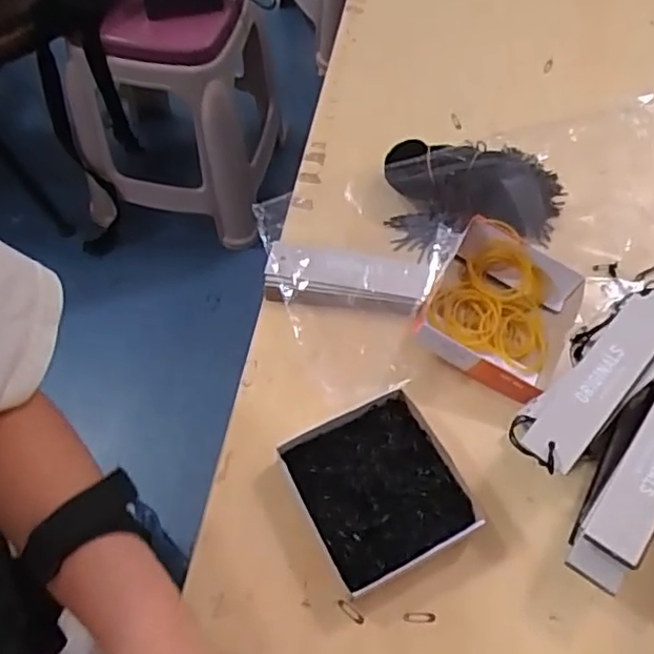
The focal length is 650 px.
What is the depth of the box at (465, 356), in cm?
47.9
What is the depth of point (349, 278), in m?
0.485
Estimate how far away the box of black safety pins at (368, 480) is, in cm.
42.7
